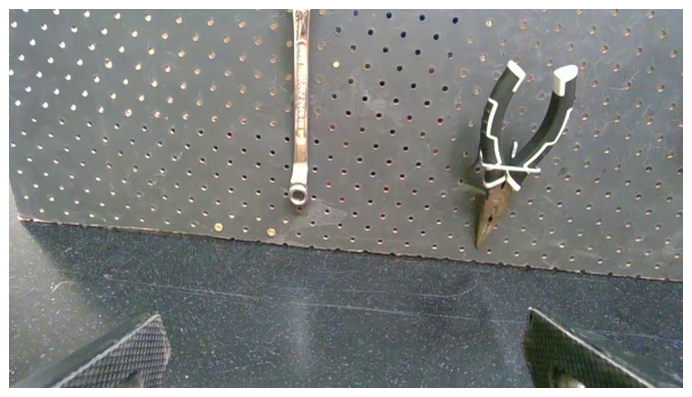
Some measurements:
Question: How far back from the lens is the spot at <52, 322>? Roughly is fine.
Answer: about 0.27 meters

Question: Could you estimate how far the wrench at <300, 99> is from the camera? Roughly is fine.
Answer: about 0.30 meters

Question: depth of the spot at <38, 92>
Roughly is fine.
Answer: about 0.32 meters

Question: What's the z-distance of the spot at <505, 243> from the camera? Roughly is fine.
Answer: about 0.35 meters

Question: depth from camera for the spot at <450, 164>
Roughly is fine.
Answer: about 0.33 meters

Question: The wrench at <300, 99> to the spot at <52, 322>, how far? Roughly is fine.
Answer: about 0.25 meters

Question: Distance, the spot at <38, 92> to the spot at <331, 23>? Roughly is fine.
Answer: about 0.27 meters

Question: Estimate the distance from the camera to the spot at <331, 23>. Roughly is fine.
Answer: about 0.29 meters

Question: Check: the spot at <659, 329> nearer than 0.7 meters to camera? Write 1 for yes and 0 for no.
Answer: 1

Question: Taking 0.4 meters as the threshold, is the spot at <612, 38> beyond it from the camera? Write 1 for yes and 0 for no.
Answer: 0

